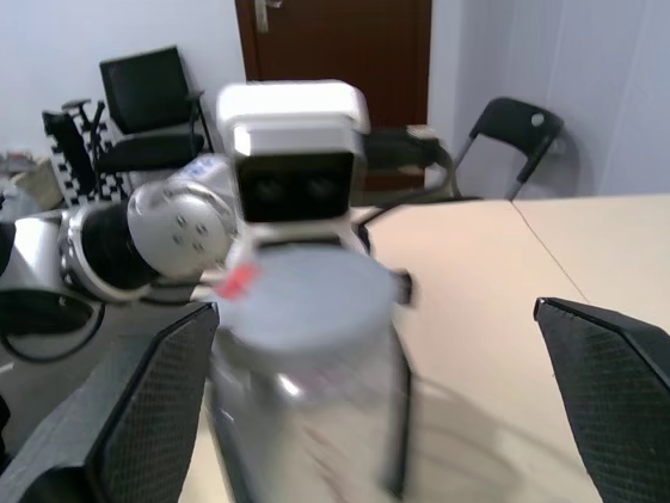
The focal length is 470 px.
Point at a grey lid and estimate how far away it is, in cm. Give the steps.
Location: (317, 301)
Endpoints: (223, 324), (393, 280)
Apparent size = sqrt((393 - 223)^2 + (324 - 280)^2) = 176 px
Real size ≈ 4.5 cm
Distance from the camera = focal length * real size / apparent size = 470 * 4.5 / 176 = 12.0 cm
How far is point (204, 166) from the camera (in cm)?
26.3
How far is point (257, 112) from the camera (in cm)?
14.2
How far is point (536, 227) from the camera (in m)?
0.588
